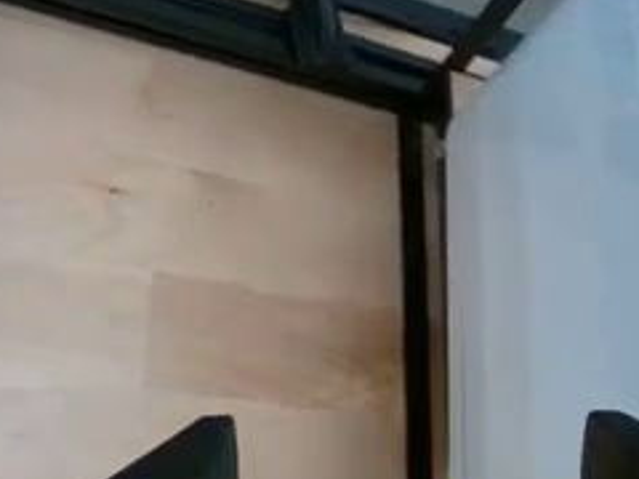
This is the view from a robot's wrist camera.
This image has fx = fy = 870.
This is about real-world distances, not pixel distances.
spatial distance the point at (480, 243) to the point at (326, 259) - 71 mm
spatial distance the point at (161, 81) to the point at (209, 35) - 26 mm
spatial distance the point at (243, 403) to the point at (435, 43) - 190 mm
